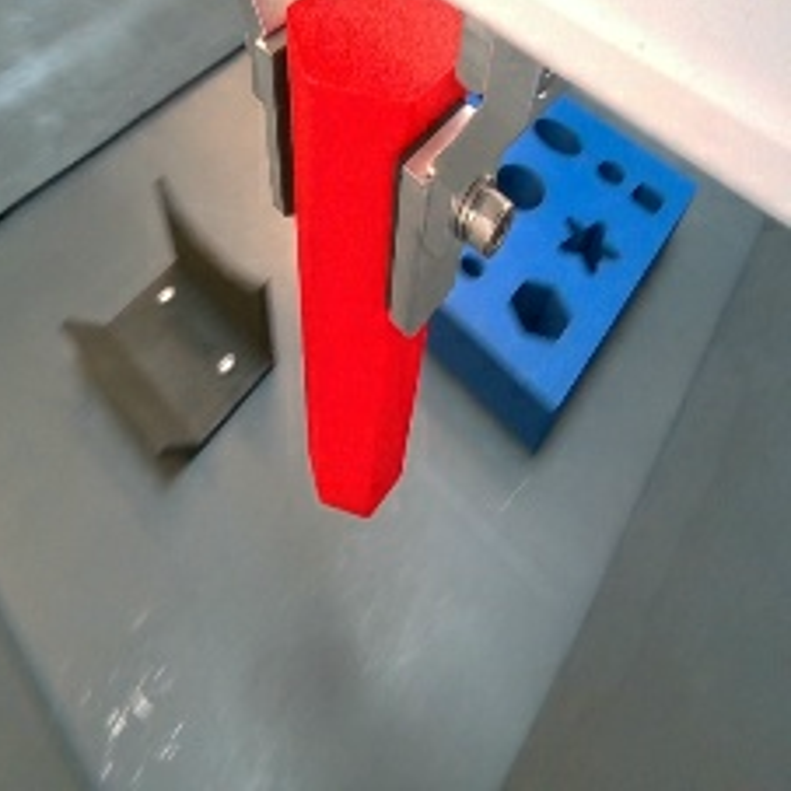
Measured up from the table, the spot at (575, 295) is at 4.9 cm.
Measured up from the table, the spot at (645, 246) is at 4.9 cm.
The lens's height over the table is 35.6 cm.
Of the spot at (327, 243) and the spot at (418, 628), the spot at (327, 243) is higher.
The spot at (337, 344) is 23.1 cm above the table.
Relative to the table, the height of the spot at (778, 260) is 2.8 cm.
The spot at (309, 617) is 0.0 cm above the table.
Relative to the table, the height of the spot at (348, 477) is 17.8 cm.
